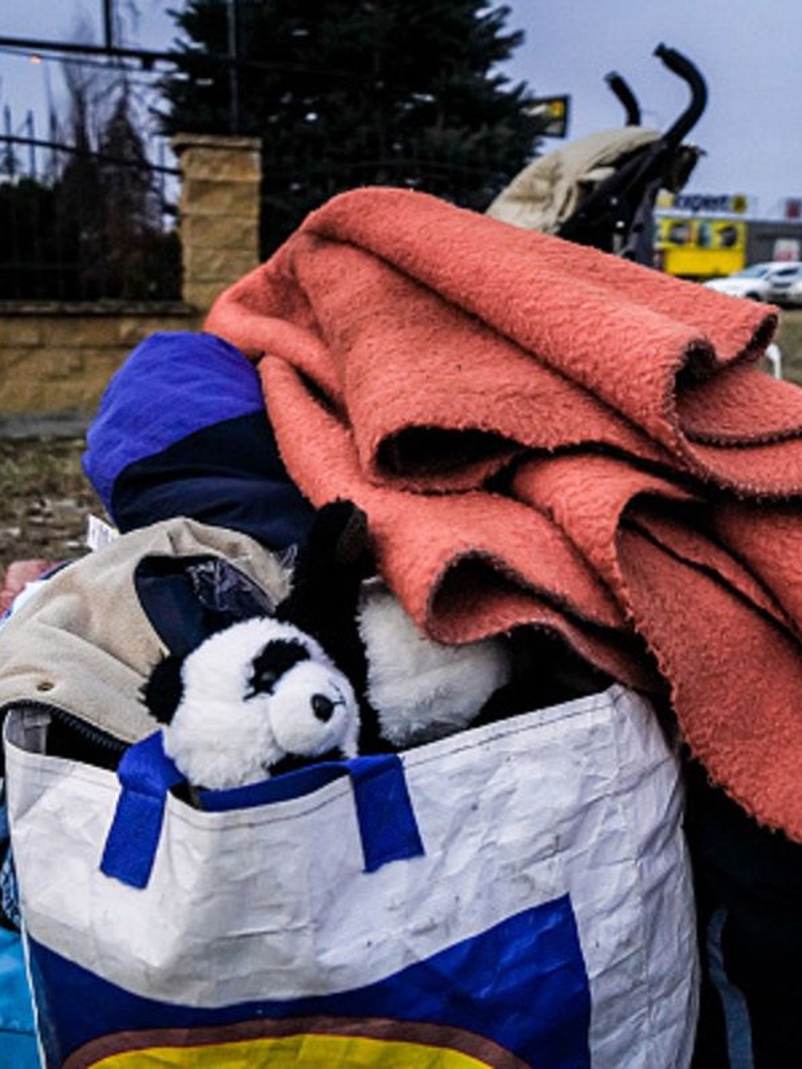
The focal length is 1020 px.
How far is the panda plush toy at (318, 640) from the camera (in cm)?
98.0
